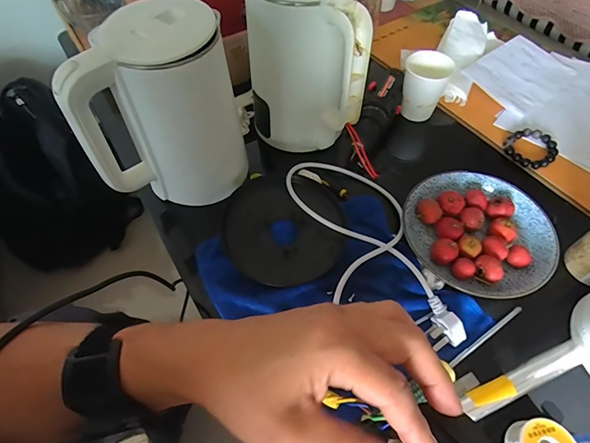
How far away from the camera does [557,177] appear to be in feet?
1.71

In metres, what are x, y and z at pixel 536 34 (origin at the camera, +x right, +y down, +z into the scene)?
(0.738, -0.569, 1.118)

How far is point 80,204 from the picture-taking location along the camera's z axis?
30.47 inches

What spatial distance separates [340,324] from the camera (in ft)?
0.67

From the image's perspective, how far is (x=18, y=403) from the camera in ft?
0.72

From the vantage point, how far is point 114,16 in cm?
38.2

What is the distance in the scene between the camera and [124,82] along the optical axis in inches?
14.01

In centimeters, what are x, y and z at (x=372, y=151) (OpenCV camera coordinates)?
(12.1, -10.9, 57.3)

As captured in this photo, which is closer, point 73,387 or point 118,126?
point 73,387

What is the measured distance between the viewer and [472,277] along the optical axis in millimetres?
430

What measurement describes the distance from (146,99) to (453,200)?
0.38 meters

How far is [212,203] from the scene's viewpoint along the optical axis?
0.51m

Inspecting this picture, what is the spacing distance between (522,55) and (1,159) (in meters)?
0.99

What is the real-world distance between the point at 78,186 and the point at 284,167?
1.623 ft

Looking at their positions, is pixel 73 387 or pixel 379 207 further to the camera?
pixel 379 207

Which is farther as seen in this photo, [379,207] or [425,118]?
[425,118]

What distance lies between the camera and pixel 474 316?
413 mm

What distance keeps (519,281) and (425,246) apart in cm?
11.0

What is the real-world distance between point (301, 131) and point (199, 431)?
2.065 ft

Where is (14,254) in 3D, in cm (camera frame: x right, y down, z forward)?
(-57.1, 6.8, 74.5)

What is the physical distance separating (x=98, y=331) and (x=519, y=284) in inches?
16.74

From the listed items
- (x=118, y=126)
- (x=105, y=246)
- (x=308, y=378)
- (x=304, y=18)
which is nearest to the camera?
(x=308, y=378)

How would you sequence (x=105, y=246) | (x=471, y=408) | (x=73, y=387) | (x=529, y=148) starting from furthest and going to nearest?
1. (x=105, y=246)
2. (x=529, y=148)
3. (x=471, y=408)
4. (x=73, y=387)
